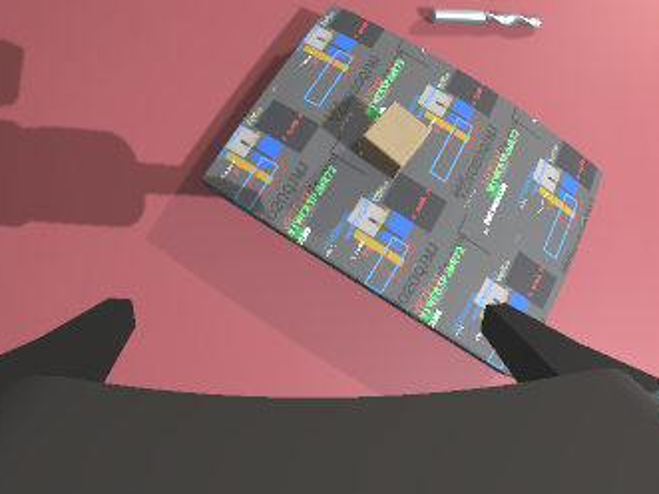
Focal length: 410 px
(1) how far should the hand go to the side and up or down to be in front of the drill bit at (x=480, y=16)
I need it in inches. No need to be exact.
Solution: 5 in to the right, then 5 in up
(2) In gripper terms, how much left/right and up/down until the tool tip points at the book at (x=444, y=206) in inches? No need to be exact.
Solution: 3 in to the right, then 0 in up
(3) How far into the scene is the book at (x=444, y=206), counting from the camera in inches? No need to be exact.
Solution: roughly 8 in
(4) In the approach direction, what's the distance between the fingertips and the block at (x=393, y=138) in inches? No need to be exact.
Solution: roughly 4 in
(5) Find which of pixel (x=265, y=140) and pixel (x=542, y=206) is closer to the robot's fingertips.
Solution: pixel (x=265, y=140)
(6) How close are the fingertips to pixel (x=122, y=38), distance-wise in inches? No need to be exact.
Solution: roughly 10 in
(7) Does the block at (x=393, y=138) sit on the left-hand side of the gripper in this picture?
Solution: no
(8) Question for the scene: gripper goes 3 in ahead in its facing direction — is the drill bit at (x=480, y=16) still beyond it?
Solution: yes
